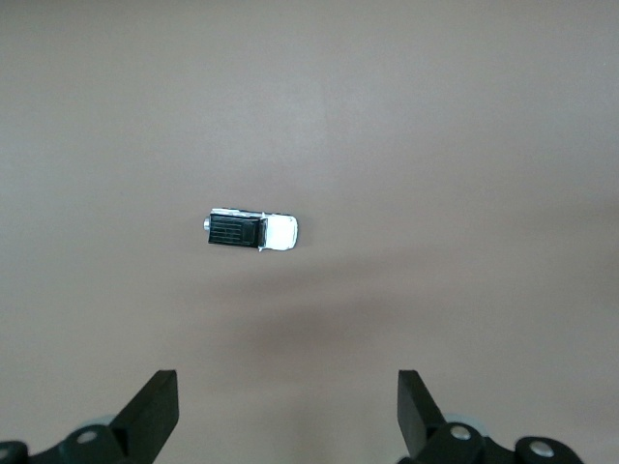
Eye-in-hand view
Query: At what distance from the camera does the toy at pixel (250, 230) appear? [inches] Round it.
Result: 21 in
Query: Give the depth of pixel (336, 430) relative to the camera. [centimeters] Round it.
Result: 62 cm
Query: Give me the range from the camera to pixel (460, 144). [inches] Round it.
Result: 22 in
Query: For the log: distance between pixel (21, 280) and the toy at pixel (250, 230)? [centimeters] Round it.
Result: 38 cm
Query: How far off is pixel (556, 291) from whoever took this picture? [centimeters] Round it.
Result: 59 cm
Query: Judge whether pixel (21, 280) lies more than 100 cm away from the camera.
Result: no
